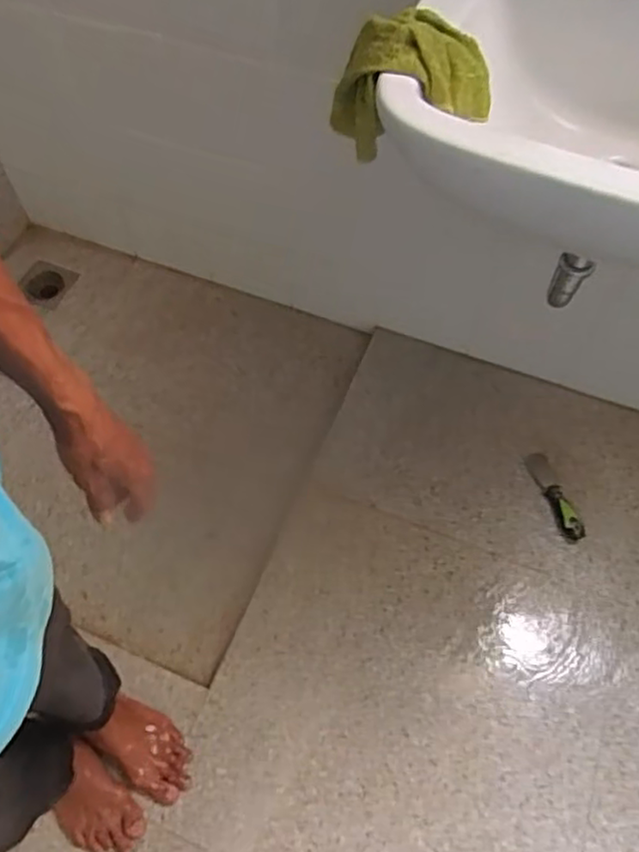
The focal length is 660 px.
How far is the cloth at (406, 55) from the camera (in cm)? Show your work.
Edges: (334, 91), (490, 90)
Actual size: about 14.8 cm
Apparent size = sqrt((490 - 334)^2 + (91 - 90)^2) = 156 px
Depth = focal length * actual size / apparent size = 660 * 14.8 / 156 = 62.6 cm
